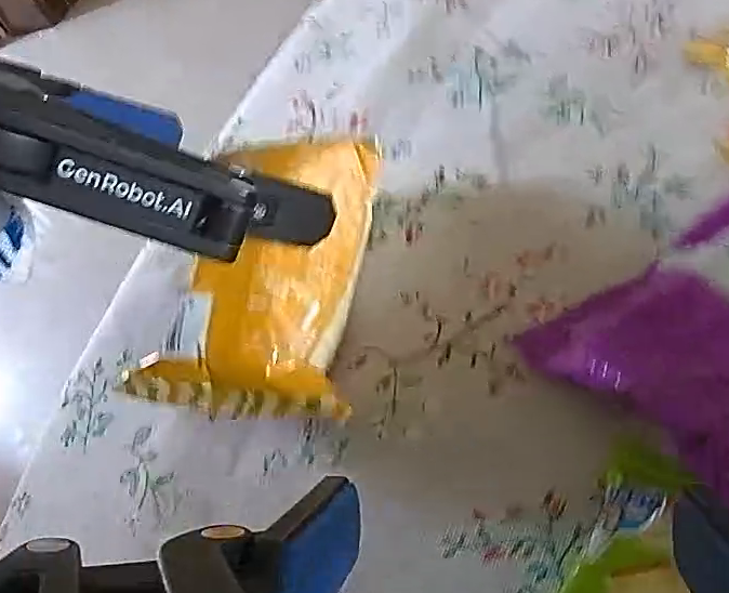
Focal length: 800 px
The distance from the camera to point (109, 334) is 334 mm.
distance from point (662, 17) to point (455, 427) is roughly 204 mm
Out of point (496, 221) and point (620, 312), closest to the camera is point (620, 312).
Point (496, 221) lies at a distance from point (381, 246) of about 44 mm.
As far as I can tell, point (381, 246) is 298 mm from the camera.
The range from the camera to point (121, 530) is 275 mm.
The estimated depth of point (662, 17) from the camera is 317 mm.
The depth at point (455, 427) is 243 mm.
